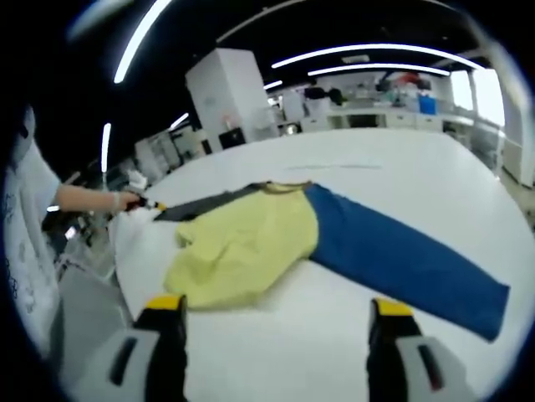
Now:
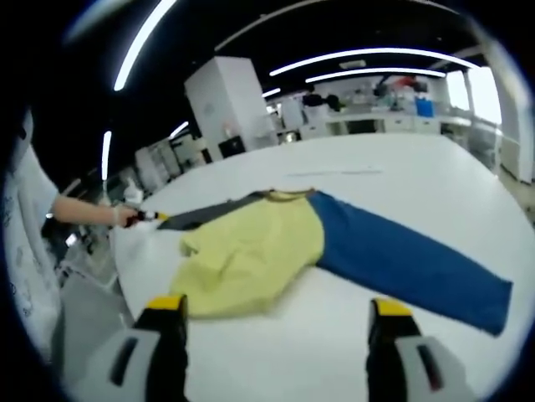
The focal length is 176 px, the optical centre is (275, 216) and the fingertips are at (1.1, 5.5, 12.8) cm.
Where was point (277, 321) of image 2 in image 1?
[270, 314]
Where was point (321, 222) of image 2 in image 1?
[316, 215]
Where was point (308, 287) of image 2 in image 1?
[301, 280]
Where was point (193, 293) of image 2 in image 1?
[187, 284]
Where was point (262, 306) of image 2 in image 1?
[253, 298]
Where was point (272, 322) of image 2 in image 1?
[266, 316]
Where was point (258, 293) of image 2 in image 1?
[252, 286]
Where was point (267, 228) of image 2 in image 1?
[262, 220]
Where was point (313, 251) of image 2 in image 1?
[307, 244]
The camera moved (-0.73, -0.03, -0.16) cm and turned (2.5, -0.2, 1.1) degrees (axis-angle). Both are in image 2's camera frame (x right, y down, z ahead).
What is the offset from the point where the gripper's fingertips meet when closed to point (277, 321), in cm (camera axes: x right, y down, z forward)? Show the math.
In image 1: (270, 314)
Lens distortion: too large to triangulate
Estimated depth ≈ 17.8 cm
Right of the camera ≈ 0.2 cm
Down from the camera ≈ 12.2 cm
From the fingertips = (right, down, depth) - fingertips = (0.2, 12.2, 17.8) - (1.1, 5.5, 12.8) = (-0.9, 6.7, 5.0) cm
If I closed now, would that point be between the fingertips? no
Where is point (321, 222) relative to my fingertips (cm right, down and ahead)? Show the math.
In image 1: (316, 215)
Lens distortion: small
With the camera's turn undone = (316, 215) rotated by (-2.5, 0.2, -1.1) degrees = (317, 222)
Shift in x = 317 - 321 = -4 px, too small to triangulate
Estimated depth ≈ 30.4 cm
Right of the camera ≈ 8.2 cm
Down from the camera ≈ 1.1 cm
From the fingertips = (right, down, depth) - fingertips = (8.2, 1.1, 30.4) - (1.1, 5.5, 12.8) = (7.1, -4.4, 17.6) cm
If I closed now, would that point be between the fingertips? no
